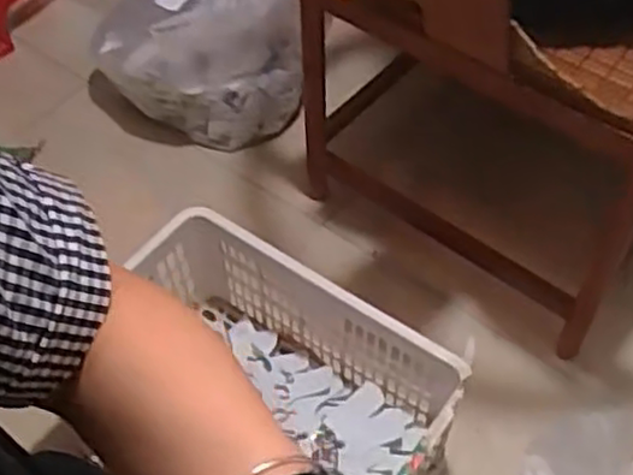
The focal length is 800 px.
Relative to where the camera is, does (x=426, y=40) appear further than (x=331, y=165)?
No

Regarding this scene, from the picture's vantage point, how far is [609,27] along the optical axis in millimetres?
1002

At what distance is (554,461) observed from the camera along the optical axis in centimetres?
105.8

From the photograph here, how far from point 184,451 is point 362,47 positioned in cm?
140.2

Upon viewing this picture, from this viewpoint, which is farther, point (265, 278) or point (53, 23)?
point (53, 23)

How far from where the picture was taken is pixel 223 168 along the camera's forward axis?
4.630 feet

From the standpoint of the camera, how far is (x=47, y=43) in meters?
1.558

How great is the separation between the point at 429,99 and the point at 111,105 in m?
0.588

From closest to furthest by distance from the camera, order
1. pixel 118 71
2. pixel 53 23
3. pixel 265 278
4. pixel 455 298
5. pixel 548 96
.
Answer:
pixel 548 96, pixel 265 278, pixel 455 298, pixel 118 71, pixel 53 23

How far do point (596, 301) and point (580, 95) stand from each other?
37.0cm

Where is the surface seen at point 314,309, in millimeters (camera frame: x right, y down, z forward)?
(-2, 95, 1047)

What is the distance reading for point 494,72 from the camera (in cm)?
94.2

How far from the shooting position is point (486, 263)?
118.7 centimetres

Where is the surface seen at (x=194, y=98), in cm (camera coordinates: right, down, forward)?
(-20.4, -23.4, 135.5)

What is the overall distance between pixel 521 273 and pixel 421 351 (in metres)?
0.284

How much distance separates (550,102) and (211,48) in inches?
24.99

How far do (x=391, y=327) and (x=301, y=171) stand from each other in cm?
47.4

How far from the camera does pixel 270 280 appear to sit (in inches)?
41.81

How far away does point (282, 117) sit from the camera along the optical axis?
1.477m

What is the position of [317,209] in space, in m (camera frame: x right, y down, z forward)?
(0.001, -0.047, 1.357)

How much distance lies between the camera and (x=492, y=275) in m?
1.183

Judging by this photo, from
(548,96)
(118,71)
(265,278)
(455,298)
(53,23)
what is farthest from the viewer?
(53,23)

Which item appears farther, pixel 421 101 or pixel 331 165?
pixel 421 101
